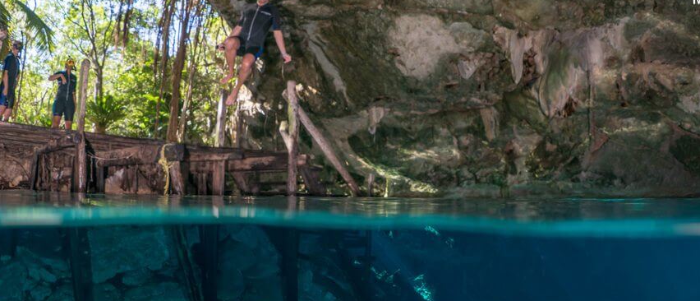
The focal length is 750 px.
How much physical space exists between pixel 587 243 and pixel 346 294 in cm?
370

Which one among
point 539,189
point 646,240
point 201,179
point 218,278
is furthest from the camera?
point 539,189

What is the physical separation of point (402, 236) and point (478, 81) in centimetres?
708

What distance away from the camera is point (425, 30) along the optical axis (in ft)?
48.6

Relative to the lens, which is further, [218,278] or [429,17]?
[429,17]

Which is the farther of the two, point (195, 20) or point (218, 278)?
point (195, 20)

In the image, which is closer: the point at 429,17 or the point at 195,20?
the point at 429,17

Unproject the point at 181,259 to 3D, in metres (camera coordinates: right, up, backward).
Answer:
(-2.07, -1.34, -9.27)

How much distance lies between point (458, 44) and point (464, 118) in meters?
2.19

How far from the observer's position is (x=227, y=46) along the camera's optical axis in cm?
1322

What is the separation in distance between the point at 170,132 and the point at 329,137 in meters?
3.80

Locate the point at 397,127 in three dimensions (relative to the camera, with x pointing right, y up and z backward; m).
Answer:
(1.05, 0.52, -16.73)

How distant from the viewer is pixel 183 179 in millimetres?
12708

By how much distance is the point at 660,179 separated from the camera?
52.0 feet

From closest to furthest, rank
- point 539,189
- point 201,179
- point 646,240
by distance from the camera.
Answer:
point 646,240 → point 201,179 → point 539,189

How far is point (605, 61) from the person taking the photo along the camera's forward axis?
14.7 metres

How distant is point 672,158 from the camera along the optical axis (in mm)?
15691

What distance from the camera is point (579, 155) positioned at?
634 inches

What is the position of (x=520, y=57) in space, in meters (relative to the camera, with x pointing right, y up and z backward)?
(3.39, 1.84, -15.05)

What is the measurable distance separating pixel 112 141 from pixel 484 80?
744 cm

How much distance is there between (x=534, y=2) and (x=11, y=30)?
16.1 metres

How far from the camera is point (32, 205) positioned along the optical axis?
9.05 m

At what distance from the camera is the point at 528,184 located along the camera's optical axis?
641 inches
